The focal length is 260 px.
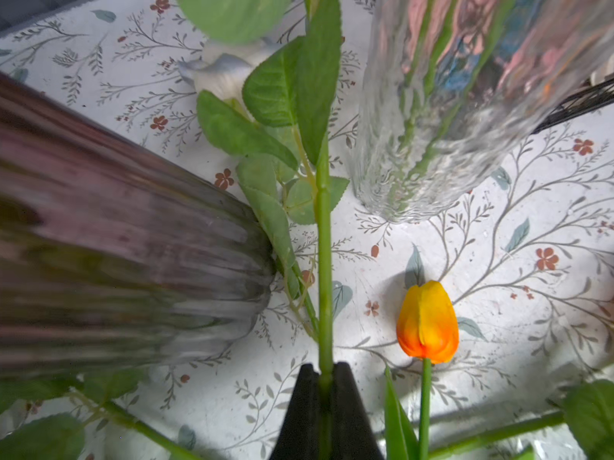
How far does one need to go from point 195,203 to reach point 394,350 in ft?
0.478

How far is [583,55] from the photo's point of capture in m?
0.060

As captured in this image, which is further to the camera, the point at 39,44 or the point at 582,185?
the point at 39,44

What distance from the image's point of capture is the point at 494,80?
0.223 ft

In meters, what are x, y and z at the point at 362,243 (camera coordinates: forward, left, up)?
(0.186, -0.041, -0.009)

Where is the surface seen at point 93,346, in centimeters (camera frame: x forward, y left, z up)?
(7.8, 6.1, -3.1)

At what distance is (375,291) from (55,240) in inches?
6.30

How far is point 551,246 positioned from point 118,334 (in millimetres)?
243

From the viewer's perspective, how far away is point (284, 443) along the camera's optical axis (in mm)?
61

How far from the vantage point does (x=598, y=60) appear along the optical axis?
0.204 ft

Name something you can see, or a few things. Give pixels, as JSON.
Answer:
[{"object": "white rose", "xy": [223, 75]}]

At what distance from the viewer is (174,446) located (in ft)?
0.534

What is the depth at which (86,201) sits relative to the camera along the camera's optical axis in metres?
0.070

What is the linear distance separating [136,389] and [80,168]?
0.171m

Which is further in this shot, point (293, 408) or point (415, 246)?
point (415, 246)

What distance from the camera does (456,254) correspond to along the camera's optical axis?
17.6 cm

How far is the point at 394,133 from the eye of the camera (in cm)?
10.3

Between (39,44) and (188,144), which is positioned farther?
(39,44)
